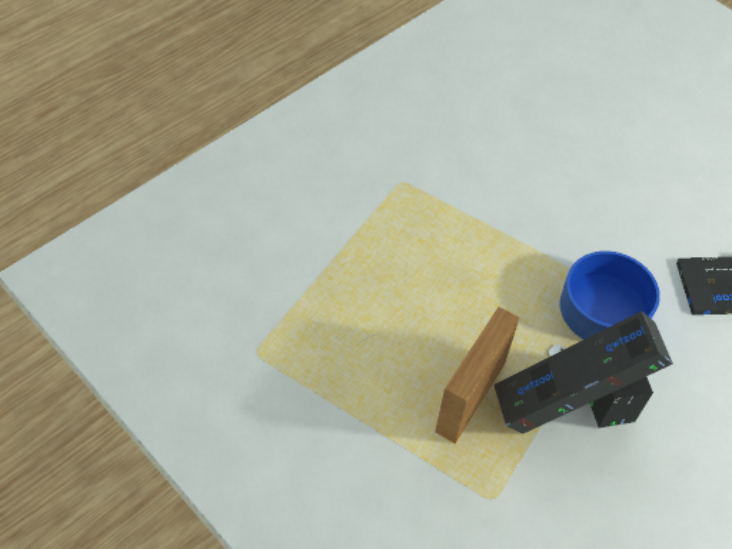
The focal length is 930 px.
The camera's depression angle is 55°.
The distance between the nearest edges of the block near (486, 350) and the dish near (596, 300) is 3.9 inches.
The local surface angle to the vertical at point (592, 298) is 90°.
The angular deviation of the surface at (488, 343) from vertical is 90°.
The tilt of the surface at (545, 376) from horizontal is 40°.
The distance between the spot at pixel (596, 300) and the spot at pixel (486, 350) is 9.3 inches.
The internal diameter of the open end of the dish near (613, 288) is 4.1 inches.
